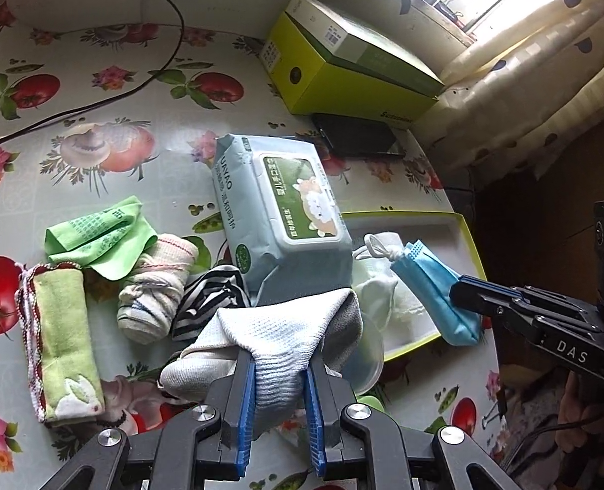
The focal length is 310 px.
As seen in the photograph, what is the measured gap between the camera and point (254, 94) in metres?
0.39

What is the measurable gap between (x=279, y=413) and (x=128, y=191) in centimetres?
24.0

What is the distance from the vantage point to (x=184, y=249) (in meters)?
0.22

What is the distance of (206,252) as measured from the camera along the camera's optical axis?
26.5cm

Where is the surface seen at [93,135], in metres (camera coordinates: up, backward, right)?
(0.120, -0.251, -0.212)

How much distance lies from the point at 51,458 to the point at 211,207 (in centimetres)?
27.0

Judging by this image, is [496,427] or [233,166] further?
[496,427]

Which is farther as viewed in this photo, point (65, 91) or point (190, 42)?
point (190, 42)

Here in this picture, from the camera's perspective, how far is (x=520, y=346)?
0.90 meters

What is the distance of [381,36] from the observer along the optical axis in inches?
15.33

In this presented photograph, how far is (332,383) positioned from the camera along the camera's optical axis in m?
0.09

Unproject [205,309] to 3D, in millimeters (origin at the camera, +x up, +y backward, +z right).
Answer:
(-48, -220, -72)

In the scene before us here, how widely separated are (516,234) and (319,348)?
112.4cm

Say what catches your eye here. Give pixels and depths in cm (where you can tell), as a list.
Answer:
- black cable (43, 122)
- rolled sock (153, 290): 19.2 cm
- green cloth (103, 240): 20.5 cm
- flowered tablecloth (78, 90): 26.2 cm
- striped sock (208, 305)
- green towel (63, 340): 15.4 cm

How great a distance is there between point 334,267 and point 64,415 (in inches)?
9.41

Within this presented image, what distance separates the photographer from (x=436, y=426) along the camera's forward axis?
311 mm

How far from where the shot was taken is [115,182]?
0.808 ft

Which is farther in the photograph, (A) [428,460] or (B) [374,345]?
(B) [374,345]
